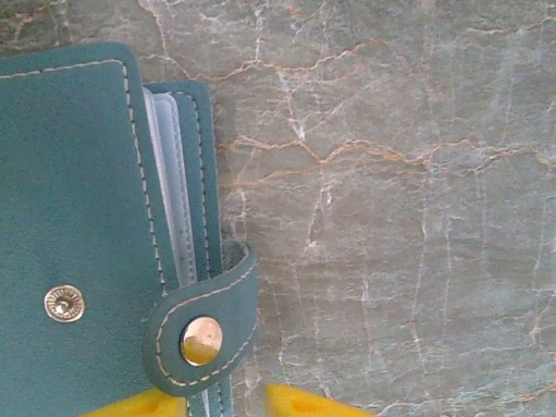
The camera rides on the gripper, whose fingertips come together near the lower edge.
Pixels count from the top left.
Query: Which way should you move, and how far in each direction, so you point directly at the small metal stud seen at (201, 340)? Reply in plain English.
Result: For a straight-on approach to the small metal stud seen at (201, 340), shift the end effector 0.5 cm to the left and 1.7 cm up.
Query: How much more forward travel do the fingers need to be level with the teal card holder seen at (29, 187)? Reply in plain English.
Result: The axial distance from the jaws to the teal card holder seen at (29, 187) is 1.6 cm.
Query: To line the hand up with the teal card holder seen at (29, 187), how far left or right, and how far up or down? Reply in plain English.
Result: Pointing the fingers straight at the teal card holder seen at (29, 187) calls for a shift of 4.1 cm to the left and 4.4 cm up.
